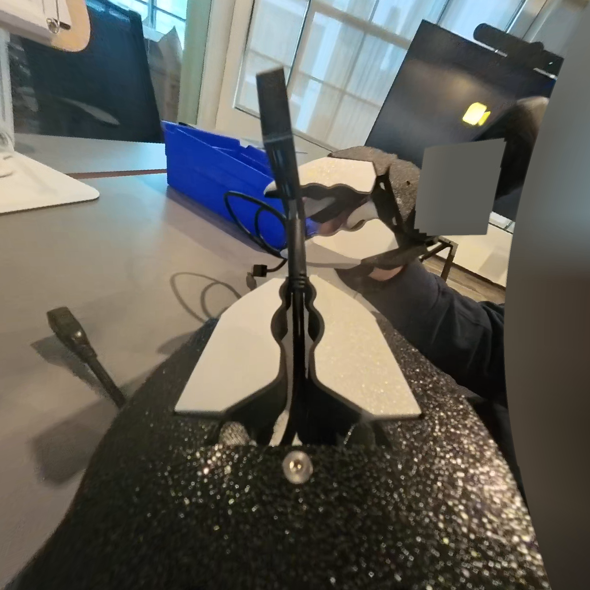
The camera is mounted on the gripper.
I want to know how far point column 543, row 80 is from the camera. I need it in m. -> 1.93
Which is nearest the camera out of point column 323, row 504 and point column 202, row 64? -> point column 323, row 504
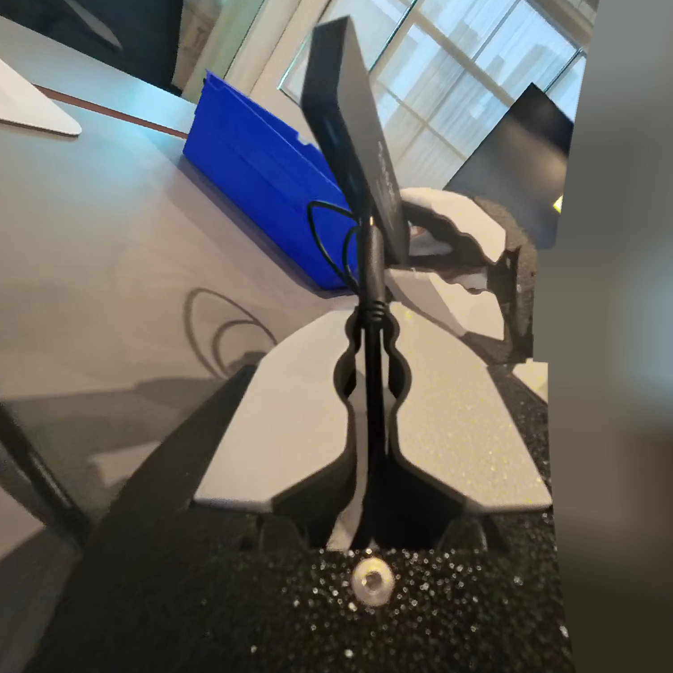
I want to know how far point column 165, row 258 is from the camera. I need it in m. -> 0.28
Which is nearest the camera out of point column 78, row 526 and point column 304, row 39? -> point column 78, row 526
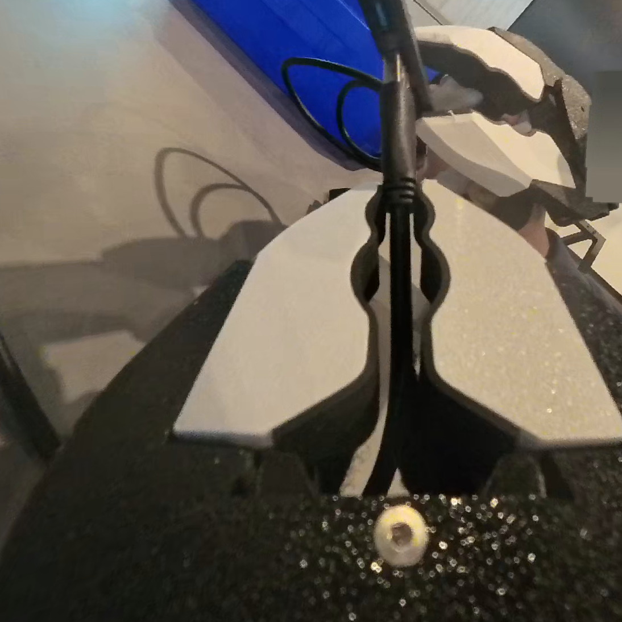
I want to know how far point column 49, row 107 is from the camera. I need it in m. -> 0.24
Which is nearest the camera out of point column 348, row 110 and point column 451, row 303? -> point column 451, row 303
